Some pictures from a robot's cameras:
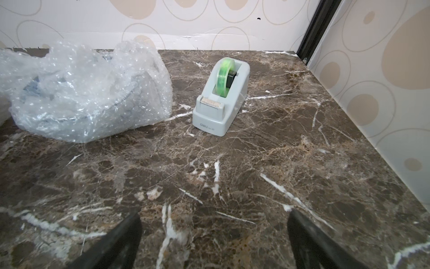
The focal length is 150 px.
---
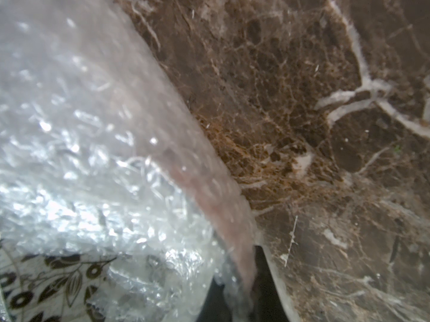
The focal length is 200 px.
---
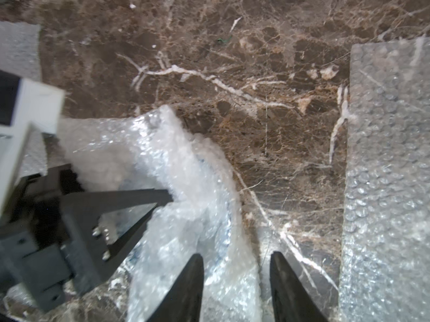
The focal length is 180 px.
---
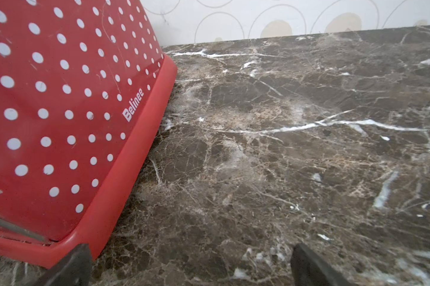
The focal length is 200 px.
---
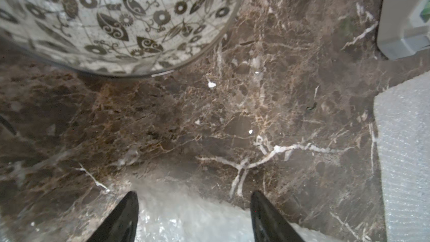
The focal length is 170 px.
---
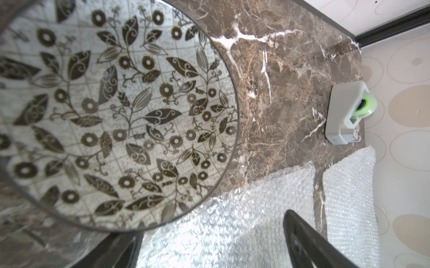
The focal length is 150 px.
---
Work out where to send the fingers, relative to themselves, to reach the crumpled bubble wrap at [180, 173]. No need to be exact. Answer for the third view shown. Left by 2 inches, then up by 0 inches, then forward by 3 inches.
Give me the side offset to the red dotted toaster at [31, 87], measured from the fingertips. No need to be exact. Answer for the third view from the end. Left by 4 inches.
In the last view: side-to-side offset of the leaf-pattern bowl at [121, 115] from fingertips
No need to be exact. Left by 3 inches.
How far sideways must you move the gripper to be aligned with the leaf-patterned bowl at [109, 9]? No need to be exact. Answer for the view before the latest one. Left by 2 inches.
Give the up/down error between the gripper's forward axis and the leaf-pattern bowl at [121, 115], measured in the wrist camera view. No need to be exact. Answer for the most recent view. Up by 2 inches.
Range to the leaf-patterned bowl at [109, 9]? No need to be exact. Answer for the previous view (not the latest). Around 4 inches.
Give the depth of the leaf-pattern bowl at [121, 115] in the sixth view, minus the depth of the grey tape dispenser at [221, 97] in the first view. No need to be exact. -4 inches.
